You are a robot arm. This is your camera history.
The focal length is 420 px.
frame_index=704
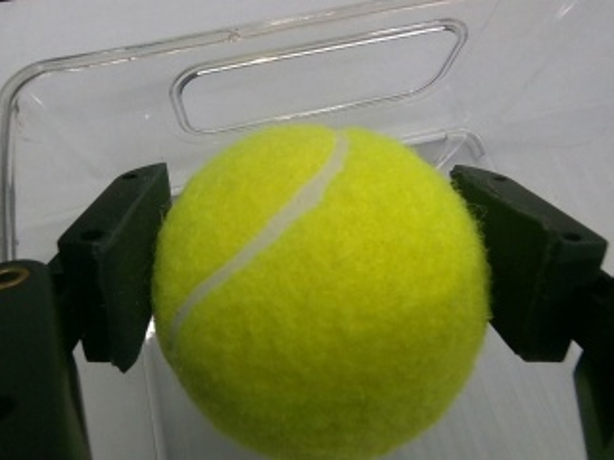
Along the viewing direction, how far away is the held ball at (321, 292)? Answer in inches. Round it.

3

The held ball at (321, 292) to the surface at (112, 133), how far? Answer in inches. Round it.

6

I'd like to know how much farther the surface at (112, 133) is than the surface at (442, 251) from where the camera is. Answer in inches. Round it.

4

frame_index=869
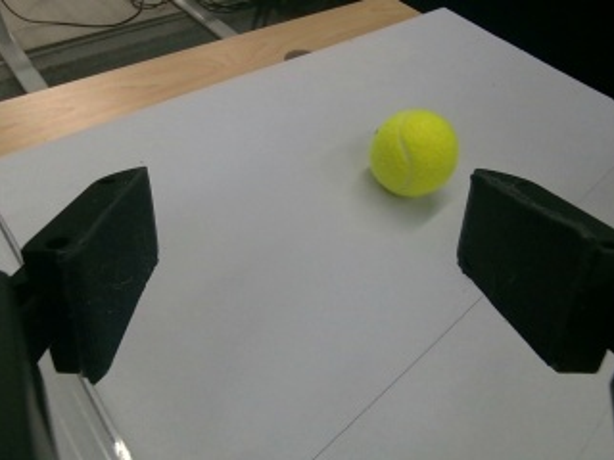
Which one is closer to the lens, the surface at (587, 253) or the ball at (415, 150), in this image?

surface at (587, 253)

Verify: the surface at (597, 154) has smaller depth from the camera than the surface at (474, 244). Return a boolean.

False

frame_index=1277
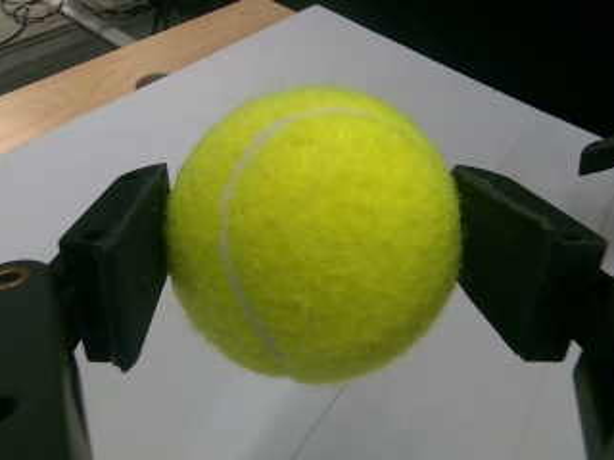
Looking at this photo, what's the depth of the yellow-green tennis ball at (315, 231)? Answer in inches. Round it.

3

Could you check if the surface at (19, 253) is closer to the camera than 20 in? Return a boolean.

True

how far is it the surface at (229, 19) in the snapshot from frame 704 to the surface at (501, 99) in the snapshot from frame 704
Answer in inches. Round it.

5

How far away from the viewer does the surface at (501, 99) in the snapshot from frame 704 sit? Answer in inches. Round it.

8

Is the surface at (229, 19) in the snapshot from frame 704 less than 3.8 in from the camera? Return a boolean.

False

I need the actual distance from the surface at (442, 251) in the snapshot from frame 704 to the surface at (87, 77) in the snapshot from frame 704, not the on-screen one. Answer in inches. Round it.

4

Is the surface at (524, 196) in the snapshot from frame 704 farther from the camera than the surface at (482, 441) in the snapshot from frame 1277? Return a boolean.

False

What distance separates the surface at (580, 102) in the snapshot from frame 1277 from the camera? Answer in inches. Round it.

27

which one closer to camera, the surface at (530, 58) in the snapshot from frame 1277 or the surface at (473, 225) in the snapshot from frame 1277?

surface at (473, 225) in the snapshot from frame 1277

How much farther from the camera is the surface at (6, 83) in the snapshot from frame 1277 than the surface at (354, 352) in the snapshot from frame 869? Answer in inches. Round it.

45

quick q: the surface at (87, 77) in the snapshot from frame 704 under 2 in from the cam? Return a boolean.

False

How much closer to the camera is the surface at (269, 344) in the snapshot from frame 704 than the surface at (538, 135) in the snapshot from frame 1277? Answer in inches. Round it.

14

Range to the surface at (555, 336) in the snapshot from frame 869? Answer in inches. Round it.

3

